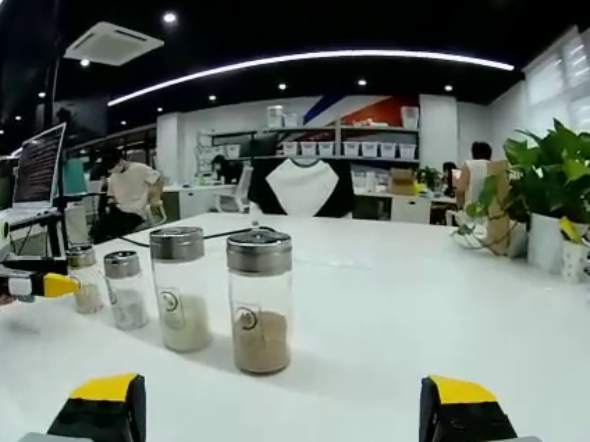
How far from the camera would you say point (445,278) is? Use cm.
48.2 centimeters
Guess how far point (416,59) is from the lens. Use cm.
379.0 centimeters
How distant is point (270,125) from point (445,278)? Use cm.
521.9 centimeters
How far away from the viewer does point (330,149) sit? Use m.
5.048 meters
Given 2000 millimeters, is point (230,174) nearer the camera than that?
no
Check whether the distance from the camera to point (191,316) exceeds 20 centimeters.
yes
